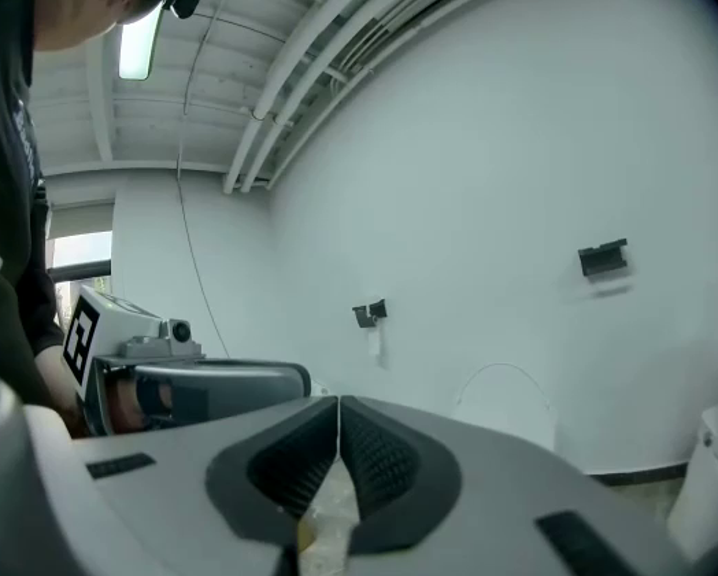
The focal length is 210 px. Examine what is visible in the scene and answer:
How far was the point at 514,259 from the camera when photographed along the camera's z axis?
0.791 m

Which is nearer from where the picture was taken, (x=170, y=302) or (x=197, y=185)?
(x=170, y=302)

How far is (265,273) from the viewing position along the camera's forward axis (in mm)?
1957

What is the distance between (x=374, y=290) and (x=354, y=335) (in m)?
0.384

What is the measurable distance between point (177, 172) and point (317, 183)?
1471mm

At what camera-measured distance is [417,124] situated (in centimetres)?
98.5

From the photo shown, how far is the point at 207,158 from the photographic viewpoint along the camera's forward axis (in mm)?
1544

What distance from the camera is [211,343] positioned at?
1.458 meters

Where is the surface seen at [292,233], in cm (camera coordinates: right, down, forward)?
(-62.8, -52.4, 187.6)

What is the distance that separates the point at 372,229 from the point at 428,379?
94.9 cm

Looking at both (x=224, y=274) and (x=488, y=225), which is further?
(x=224, y=274)

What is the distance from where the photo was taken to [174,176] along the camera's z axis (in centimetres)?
149.0

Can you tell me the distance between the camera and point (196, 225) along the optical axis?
1582 mm

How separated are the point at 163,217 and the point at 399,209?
6.703 feet

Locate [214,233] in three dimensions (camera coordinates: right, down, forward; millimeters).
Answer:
(-1392, -543, 1691)

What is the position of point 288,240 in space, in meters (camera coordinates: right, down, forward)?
(-0.687, -0.471, 1.927)

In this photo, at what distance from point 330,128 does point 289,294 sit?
5.067 feet

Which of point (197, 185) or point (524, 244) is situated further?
point (197, 185)

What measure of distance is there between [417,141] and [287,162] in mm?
1323

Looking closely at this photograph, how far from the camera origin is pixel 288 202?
1.877 m

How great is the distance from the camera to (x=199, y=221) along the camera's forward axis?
1609 mm

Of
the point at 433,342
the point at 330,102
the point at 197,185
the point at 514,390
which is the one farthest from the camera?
the point at 197,185

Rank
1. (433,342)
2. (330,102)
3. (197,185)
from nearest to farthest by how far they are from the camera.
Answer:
(433,342), (330,102), (197,185)
